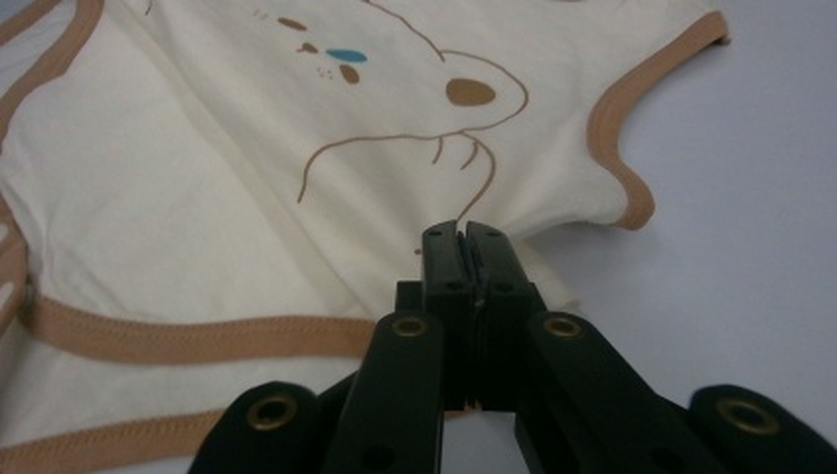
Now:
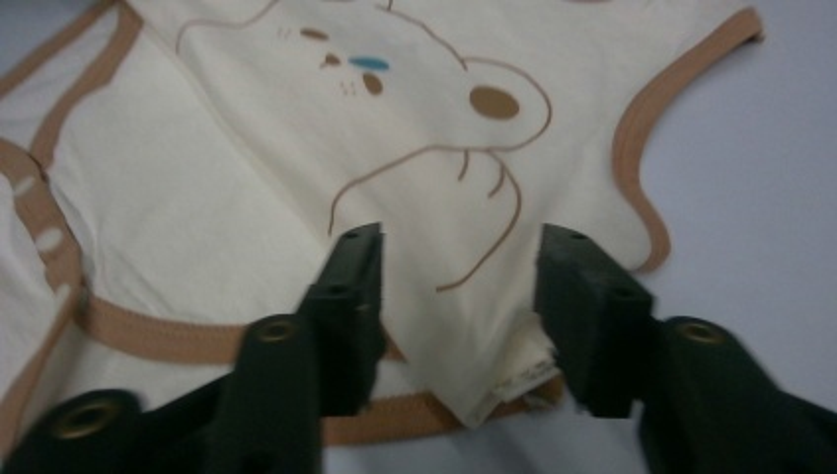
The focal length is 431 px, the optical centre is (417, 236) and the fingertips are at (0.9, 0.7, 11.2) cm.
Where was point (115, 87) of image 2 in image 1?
[71, 77]
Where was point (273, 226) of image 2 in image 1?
[234, 221]
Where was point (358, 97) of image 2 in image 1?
[334, 87]
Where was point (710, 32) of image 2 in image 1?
[679, 34]
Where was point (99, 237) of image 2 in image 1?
[48, 234]
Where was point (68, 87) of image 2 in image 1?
[20, 77]
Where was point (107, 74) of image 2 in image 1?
[63, 62]
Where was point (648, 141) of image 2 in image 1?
[623, 124]
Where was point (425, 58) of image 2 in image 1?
[403, 49]
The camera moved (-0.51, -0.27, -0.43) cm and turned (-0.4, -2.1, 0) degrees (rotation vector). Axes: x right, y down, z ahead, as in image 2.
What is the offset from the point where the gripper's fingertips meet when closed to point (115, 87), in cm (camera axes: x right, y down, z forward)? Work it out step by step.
Match in image 1: (71, 77)
Lens distortion: small
Corrected for the turn = (71, 77) rotated by (0.4, 2.1, 0) degrees = (95, 78)
Shift in x = 95 - 115 = -20 px
Pixels from centre = 95 - 417 = -322 px
Depth = (focal length * move right - pixels from centre * move ahead) / shift = (431 * (-0.51) - (-322) * (-0.43)) / (-20) = (-219.81 - 138.46) / (-20) = -358.27 / (-20) = 17.9 cm
Right of the camera: about -12.7 cm
Down from the camera: about -6.2 cm
From the fingertips = (right, down, depth) - fingertips = (-12.7, -6.2, 17.9) - (0.9, 0.7, 11.2) = (-13.6, -6.9, 6.7) cm
Would closing now pinch that exact spot? no
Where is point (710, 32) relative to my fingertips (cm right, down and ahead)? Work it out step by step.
Match in image 1: (679, 34)
Lens distortion: small
Corrected for the turn = (679, 34) rotated by (0.4, 2.1, 0) degrees = (702, 26)
Shift in x = 702 - 710 = -8 px, too small to triangulate
Estimated depth: about 19.3 cm
Right of the camera: about 13.3 cm
Down from the camera: about -9.2 cm
From the fingertips = (right, down, depth) - fingertips = (13.3, -9.2, 19.3) - (0.9, 0.7, 11.2) = (12.4, -9.9, 8.1) cm
Would closing now pinch that exact spot? no
